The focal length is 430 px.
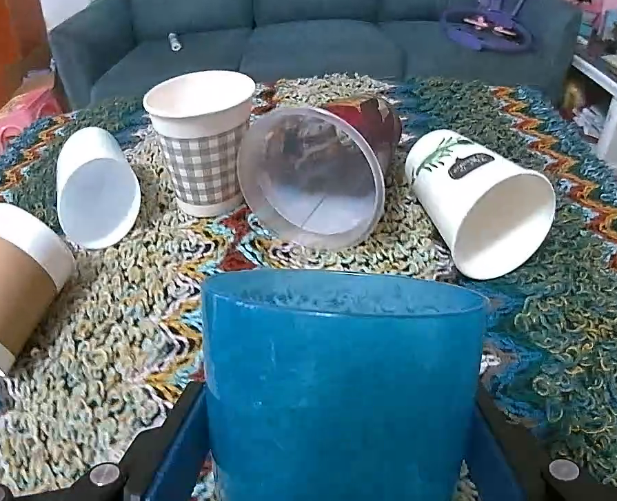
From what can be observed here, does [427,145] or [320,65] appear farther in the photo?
[320,65]

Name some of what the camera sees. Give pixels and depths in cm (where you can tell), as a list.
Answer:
- blue translucent cup [340,437]: 7.9 cm
- clear plastic cup [316,180]
- checked cup [201,147]: 24.3 cm
- zigzag cloth [569,340]: 19.9 cm
- leaf-printed white cup [487,201]: 21.8 cm
- brown-sleeved cup [5,285]: 18.8 cm

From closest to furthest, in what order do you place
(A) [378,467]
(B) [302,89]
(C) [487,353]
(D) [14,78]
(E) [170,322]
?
(A) [378,467] → (C) [487,353] → (E) [170,322] → (B) [302,89] → (D) [14,78]

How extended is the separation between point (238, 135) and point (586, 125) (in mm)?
1763

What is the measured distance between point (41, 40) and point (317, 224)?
8.074 ft

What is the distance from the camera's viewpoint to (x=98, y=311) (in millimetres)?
232

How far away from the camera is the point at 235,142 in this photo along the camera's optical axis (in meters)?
0.254

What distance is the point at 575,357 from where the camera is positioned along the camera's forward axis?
188mm

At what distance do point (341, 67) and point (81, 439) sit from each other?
139.6 cm

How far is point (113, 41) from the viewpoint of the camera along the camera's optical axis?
4.972 feet

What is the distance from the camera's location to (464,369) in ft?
0.282

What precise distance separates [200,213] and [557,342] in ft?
0.779

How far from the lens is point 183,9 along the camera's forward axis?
165.0 cm

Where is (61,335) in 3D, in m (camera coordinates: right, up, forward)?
(-0.147, -0.048, 0.218)

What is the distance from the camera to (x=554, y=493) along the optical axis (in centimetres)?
6.0

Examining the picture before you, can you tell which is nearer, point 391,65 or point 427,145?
point 427,145

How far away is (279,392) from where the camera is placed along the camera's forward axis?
8.1 cm

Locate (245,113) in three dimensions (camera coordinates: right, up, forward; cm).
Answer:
(-3.9, 8.3, 24.7)
